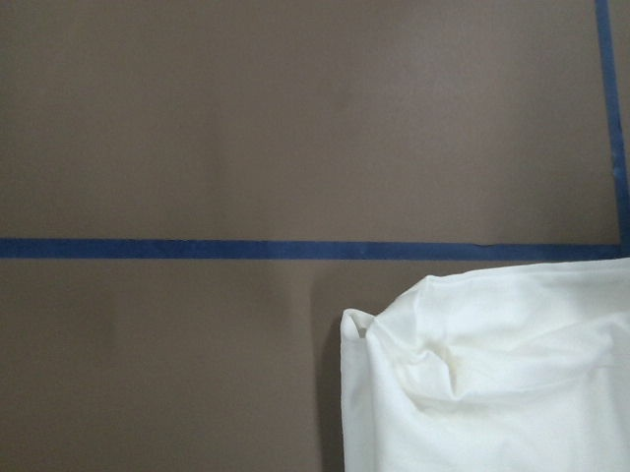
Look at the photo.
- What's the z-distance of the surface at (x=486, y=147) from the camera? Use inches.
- I'd estimate 10.4 inches.
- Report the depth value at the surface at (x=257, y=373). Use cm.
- 22.8 centimeters.
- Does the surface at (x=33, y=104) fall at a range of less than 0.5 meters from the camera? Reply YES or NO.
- YES
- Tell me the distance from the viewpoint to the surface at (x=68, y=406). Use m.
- Approximately 0.215 meters.
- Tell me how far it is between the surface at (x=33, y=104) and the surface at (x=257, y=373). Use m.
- Close to 0.174 meters.
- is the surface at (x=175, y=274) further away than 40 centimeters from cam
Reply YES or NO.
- NO
